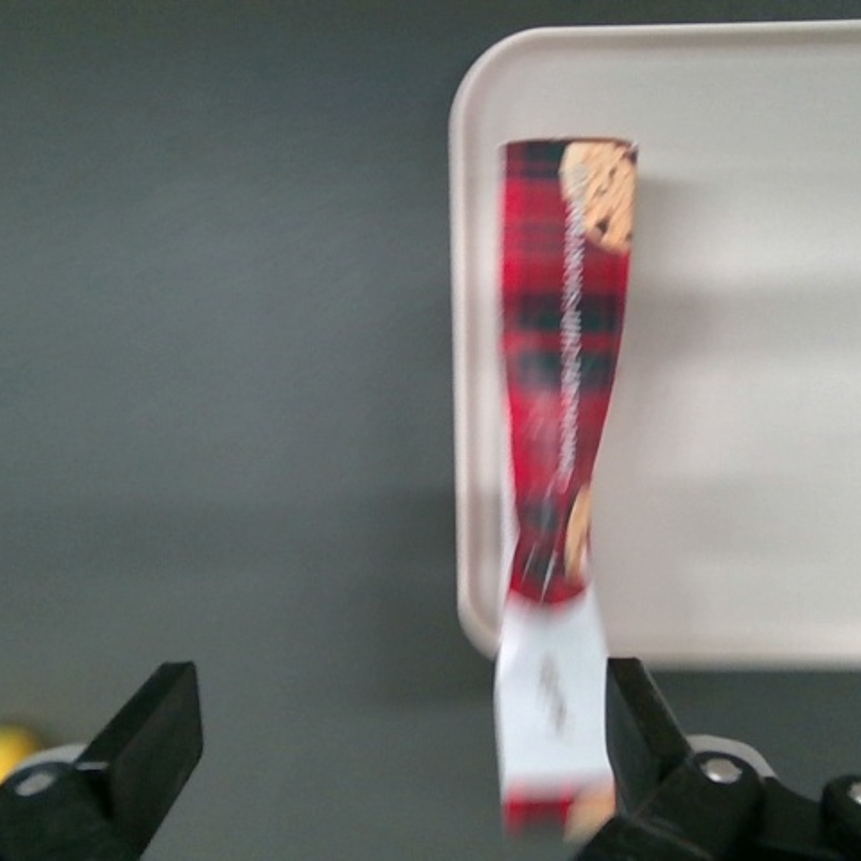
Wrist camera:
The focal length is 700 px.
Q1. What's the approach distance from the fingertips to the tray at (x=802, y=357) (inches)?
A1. 5.4 inches

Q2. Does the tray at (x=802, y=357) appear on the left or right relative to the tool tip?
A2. right

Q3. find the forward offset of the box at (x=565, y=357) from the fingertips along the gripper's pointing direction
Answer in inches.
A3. 2.5 inches

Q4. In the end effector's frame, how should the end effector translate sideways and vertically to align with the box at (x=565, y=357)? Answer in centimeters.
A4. right: 4.9 centimeters, up: 6.8 centimeters

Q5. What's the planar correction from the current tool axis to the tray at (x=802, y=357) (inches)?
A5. right: 6.4 inches, up: 2.5 inches

